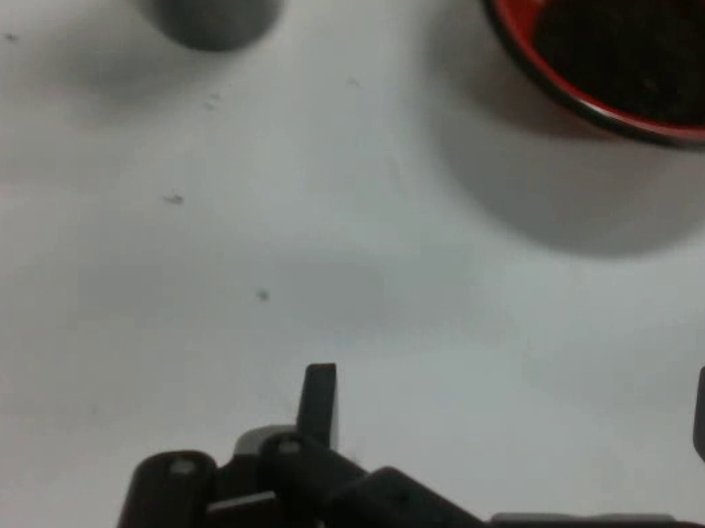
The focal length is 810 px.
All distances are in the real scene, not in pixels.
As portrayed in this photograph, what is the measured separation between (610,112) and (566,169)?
5.9cm

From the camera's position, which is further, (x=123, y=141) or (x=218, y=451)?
(x=123, y=141)

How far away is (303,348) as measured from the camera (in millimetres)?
324

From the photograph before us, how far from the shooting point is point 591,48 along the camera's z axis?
1.179 feet

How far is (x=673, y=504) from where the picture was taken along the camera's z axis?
308 mm

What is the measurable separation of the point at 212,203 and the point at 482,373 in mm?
132

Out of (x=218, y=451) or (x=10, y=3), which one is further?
(x=10, y=3)

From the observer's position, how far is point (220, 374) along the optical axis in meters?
0.321

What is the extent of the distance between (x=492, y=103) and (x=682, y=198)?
92mm

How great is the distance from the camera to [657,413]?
318 mm

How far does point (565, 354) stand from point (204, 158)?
0.172 m

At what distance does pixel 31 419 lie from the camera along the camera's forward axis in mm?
316

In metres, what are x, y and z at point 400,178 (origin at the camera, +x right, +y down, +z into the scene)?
(0.021, -0.037, 0.347)

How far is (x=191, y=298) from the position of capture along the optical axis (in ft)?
1.084

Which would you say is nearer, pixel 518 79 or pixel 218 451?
pixel 218 451

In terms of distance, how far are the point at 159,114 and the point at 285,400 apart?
0.137m

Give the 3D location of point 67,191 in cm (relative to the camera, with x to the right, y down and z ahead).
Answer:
(-11.9, -3.0, 34.5)

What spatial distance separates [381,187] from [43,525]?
0.184 metres

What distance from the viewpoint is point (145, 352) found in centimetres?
32.4

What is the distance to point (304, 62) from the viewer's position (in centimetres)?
36.4

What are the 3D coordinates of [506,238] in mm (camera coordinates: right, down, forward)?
(65, -11, 339)
